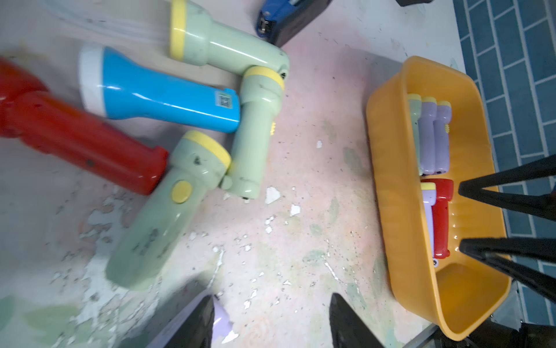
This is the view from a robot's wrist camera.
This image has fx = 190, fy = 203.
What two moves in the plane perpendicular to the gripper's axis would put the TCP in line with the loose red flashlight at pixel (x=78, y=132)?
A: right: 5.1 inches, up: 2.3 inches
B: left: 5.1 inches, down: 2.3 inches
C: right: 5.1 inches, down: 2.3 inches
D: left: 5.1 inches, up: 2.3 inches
D
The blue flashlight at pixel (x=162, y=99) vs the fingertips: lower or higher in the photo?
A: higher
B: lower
A
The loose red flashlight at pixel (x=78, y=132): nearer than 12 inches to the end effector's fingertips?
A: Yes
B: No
A
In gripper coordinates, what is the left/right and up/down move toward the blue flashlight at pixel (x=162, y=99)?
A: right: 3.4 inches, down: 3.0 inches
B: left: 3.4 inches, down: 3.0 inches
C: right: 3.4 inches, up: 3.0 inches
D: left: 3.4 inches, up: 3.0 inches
D
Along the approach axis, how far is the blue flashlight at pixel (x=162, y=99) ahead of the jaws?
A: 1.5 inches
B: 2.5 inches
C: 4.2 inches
C
